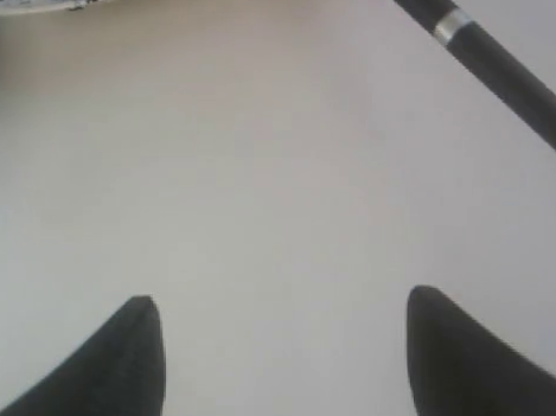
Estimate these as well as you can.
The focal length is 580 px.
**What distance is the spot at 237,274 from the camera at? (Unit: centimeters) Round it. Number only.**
22

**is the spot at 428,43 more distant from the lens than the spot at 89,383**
yes

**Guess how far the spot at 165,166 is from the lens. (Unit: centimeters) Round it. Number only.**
24

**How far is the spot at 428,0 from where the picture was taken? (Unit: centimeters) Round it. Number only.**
15

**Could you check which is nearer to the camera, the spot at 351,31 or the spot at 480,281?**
spot at 480,281

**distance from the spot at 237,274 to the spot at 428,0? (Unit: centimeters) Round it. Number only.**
12

